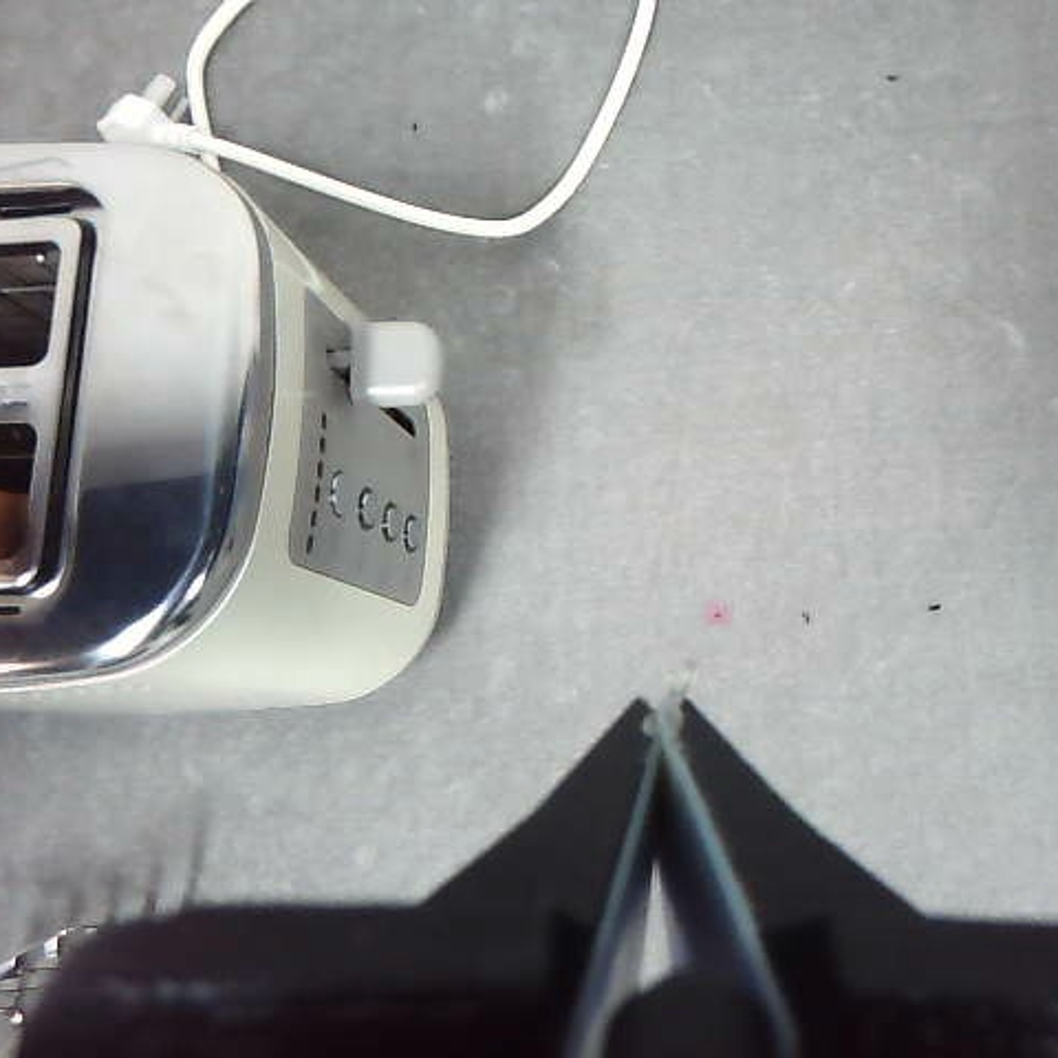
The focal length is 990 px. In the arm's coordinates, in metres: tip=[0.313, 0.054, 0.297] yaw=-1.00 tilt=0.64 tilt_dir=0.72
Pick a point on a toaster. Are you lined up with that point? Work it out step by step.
Toaster: at (203, 490)
Going straight down, the gripper lands at: (748, 769)
Gap right in the picture ≈ -0.133 m
Gap up in the picture ≈ 0.065 m
Picture right, in the arm's axes = (cos(yaw), sin(yaw)) = (cos(-1.00), sin(-1.00)) = (0.540, -0.841)
Picture up, in the arm's axes = (-sin(yaw), cos(yaw)) = (0.841, 0.540)
Move = gap right × picture right + gap up × picture up = -0.133 × (0.540, -0.841) + 0.065 × (0.841, 0.540) = (-0.017, 0.147) m
Goal = tip + move = (0.313, 0.054) + (-0.017, 0.147) = (0.296, 0.201) m
Distance to move = √((-0.017)² + 0.147²) = 0.148 m
Lined up (within 0.02 m)? 0.148 ≥ 0.02, so no
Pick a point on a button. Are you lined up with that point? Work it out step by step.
Button: at (364, 497)
Going straight down, the gripper lands at: (748, 769)
Gap right in the picture ≈ -0.121 m
Gap up in the picture ≈ 0.084 m
Picture right, in the arm's axes = (cos(yaw), sin(yaw)) = (cos(-1.00), sin(-1.00)) = (0.540, -0.841)
Picture up, in the arm's axes = (-sin(yaw), cos(yaw)) = (0.841, 0.540)
Move = gap right × picture right + gap up × picture up = -0.121 × (0.540, -0.841) + 0.084 × (0.841, 0.540) = (0.005, 0.147) m
Goal = tip + move = (0.313, 0.054) + (0.005, 0.147) = (0.318, 0.201) m
Distance to move = √(0.005² + 0.147²) = 0.147 m
Lined up (within 0.02 m)? 0.147 ≥ 0.02, so no
